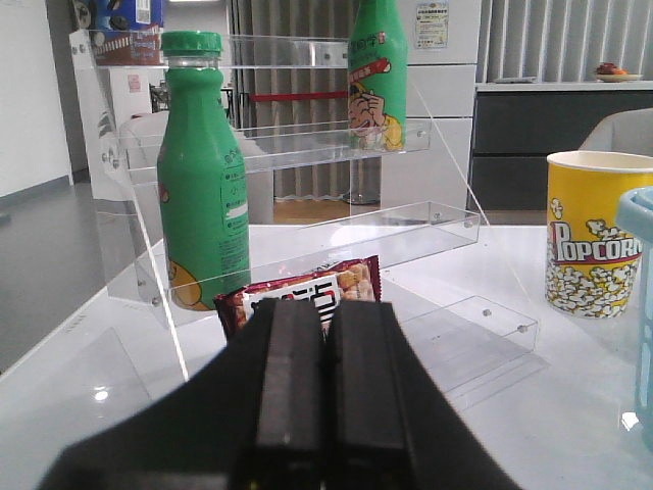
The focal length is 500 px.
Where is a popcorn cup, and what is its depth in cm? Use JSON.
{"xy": [595, 230], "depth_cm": 54.1}
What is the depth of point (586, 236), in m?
0.549
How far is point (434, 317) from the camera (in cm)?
58.4
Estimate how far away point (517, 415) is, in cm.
41.8
